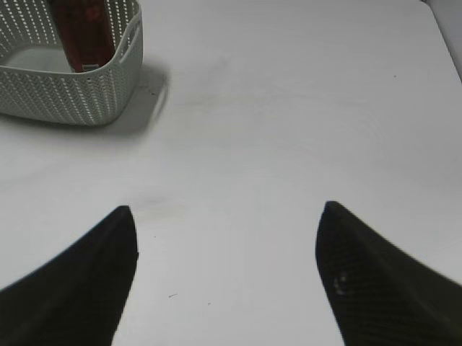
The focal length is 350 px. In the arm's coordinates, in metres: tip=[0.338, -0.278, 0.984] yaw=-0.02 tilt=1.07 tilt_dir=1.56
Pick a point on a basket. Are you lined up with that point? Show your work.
Basket: at (80, 93)
Going straight down, the gripper lands at: (228, 343)
Gap right in the picture ≈ -0.141 m
Gap up in the picture ≈ 0.210 m
Picture right, in the arm's axes = (cos(yaw), sin(yaw)) = (cos(-0.02), sin(-0.02)) = (1.000, -0.020)
Picture up, in the arm's axes = (-sin(yaw), cos(yaw)) = (0.020, 1.000)
Move = gap right × picture right + gap up × picture up = -0.141 × (1.000, -0.020) + 0.210 × (0.020, 1.000) = (-0.137, 0.213) m
Target = tip + move = (0.338, -0.278) + (-0.137, 0.213) = (0.201, -0.065) m
Length of the move = √((-0.137)² + 0.213²) = 0.253 m
Lined up (within 0.02 m)? 0.253 ≥ 0.02, so no
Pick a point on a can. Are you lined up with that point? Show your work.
Can: at (84, 32)
Going straight down, the gripper lands at: (228, 343)
Gap right in the picture ≈ -0.140 m
Gap up in the picture ≈ 0.266 m
Picture right, in the arm's axes = (cos(yaw), sin(yaw)) = (cos(-0.02), sin(-0.02)) = (1.000, -0.020)
Picture up, in the arm's axes = (-sin(yaw), cos(yaw)) = (0.020, 1.000)
Move = gap right × picture right + gap up × picture up = -0.140 × (1.000, -0.020) + 0.266 × (0.020, 1.000) = (-0.135, 0.269) m
Target = tip + move = (0.338, -0.278) + (-0.135, 0.269) = (0.203, -0.009) m
Length of the move = √((-0.135)² + 0.269²) = 0.301 m
Lined up (within 0.02 m)? 0.301 ≥ 0.02, so no
